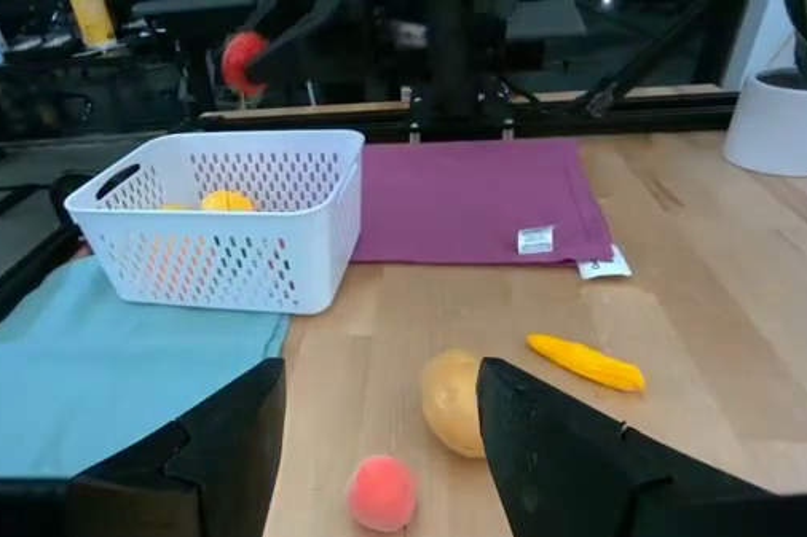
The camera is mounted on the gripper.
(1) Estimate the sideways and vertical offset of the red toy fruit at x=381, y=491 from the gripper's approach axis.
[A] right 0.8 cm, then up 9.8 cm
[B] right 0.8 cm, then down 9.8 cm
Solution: [B]
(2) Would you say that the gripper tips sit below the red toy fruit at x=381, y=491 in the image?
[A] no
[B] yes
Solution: [A]
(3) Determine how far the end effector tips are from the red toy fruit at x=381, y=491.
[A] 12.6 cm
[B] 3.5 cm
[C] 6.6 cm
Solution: [A]
